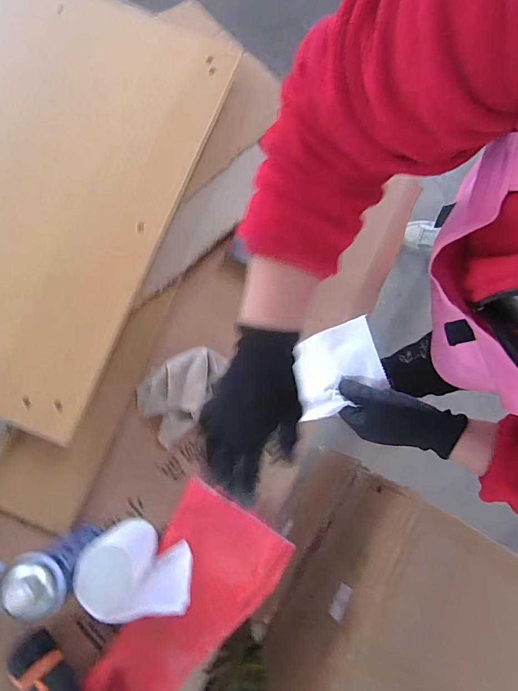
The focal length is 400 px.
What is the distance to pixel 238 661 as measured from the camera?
1051mm

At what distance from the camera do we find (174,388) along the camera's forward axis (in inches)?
22.35

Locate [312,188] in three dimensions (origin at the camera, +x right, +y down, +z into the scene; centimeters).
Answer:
(3.9, -11.5, 29.6)

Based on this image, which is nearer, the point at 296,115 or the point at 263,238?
the point at 296,115

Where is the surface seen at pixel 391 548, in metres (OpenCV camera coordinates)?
(0.187, 0.287, 0.570)

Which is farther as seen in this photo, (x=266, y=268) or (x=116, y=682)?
(x=116, y=682)

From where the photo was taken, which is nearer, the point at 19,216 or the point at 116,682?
the point at 116,682

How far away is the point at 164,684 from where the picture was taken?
1.727 ft

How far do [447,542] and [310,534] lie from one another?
36.7 centimetres

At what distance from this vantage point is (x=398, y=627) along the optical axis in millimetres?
562

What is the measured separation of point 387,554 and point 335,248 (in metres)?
0.457

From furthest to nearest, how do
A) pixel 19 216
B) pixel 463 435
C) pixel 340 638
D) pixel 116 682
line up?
pixel 19 216 → pixel 340 638 → pixel 116 682 → pixel 463 435

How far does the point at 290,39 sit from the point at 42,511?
1.707 metres

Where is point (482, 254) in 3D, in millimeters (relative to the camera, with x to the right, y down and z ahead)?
(153, -62, 275)

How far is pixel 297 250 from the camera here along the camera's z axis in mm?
318

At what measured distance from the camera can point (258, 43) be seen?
147.0 centimetres

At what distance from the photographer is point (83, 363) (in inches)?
23.36

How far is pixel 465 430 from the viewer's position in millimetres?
432

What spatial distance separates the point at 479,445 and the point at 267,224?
31.6 centimetres

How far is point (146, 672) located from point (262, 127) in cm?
81.4

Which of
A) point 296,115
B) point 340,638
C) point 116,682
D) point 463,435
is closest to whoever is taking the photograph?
point 296,115

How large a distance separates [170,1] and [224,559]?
186.5 centimetres

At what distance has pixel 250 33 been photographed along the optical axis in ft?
4.837
